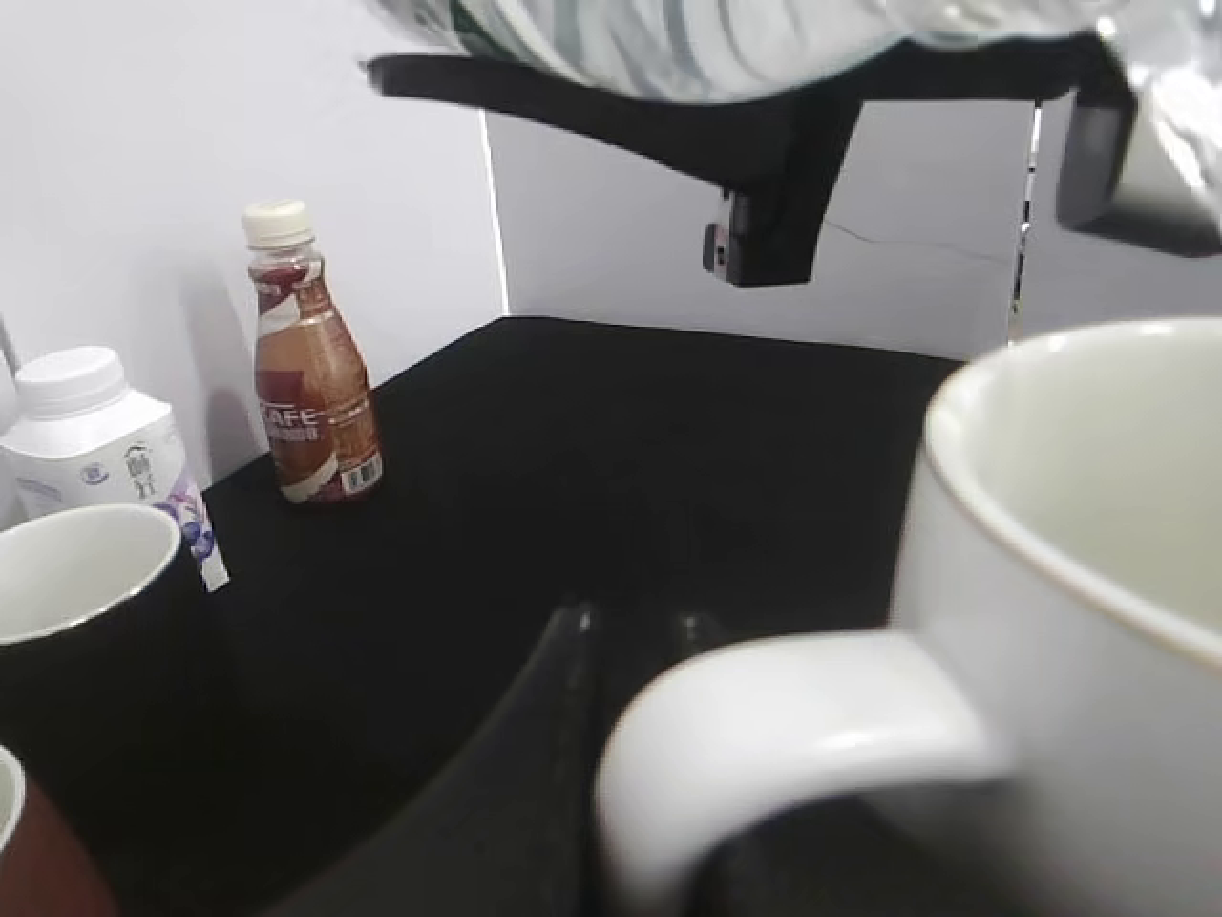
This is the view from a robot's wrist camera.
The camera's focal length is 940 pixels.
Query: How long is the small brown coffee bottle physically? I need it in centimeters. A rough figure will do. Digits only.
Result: 16
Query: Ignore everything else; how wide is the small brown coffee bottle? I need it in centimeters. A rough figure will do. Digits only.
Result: 5
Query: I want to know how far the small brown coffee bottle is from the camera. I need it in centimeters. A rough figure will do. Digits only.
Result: 50
